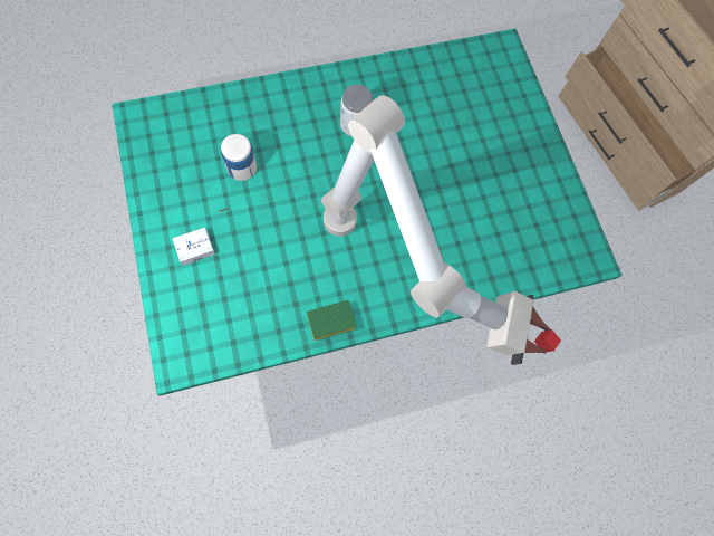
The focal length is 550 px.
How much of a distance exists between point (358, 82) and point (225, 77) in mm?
1252

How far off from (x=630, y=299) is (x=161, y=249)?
1.91 meters

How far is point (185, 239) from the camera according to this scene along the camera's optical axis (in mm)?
1336

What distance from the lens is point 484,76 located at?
1569 millimetres

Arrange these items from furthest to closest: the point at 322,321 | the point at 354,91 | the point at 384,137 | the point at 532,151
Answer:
the point at 532,151, the point at 354,91, the point at 322,321, the point at 384,137

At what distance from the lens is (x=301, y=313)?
52.12 inches

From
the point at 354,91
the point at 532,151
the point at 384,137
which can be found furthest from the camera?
the point at 532,151

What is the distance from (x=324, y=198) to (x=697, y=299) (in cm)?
189.4

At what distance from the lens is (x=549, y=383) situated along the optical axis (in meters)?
2.20

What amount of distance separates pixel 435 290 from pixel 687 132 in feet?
5.74

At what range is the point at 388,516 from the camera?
2.01 m

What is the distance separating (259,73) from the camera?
8.485ft

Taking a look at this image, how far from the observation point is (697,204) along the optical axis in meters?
2.49

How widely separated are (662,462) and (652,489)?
111 mm

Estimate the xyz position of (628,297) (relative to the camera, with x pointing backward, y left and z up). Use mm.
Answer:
(-2332, -1146, -125)

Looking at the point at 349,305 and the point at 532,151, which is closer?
the point at 349,305

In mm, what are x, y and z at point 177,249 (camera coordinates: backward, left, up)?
(-1327, 430, 44)

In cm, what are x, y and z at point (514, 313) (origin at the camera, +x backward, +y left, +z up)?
(-95.1, -27.2, -7.8)

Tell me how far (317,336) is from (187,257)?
1.198 feet

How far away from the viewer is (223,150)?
1327 millimetres

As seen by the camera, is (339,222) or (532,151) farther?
(532,151)

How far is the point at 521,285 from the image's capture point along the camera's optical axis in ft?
4.51
